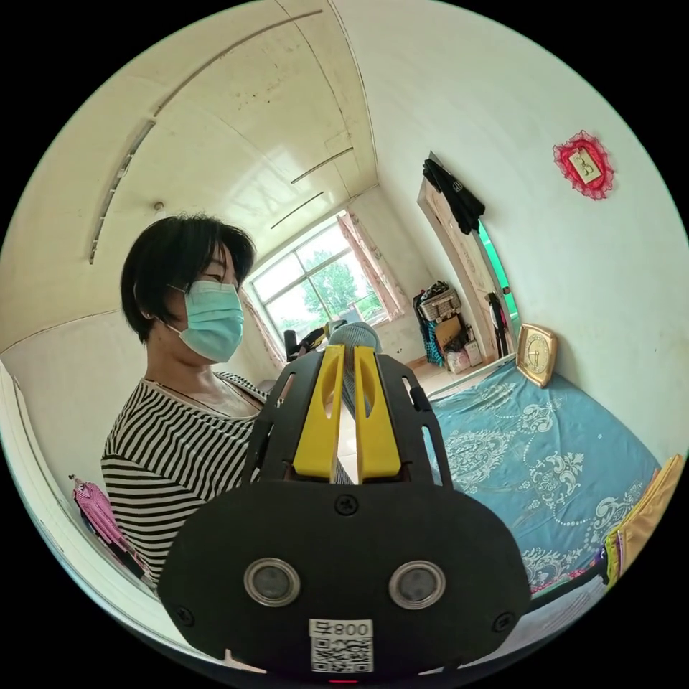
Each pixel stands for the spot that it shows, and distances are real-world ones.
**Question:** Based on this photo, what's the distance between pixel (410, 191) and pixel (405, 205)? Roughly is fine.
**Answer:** 0.5 meters

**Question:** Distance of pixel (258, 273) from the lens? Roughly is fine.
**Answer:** 4.8 meters

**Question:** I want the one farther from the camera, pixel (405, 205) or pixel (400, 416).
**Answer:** pixel (405, 205)

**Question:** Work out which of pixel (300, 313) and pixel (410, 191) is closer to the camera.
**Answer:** pixel (410, 191)

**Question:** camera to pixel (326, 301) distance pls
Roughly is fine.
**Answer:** 4.6 meters

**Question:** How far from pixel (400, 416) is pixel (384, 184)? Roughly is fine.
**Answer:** 4.5 meters

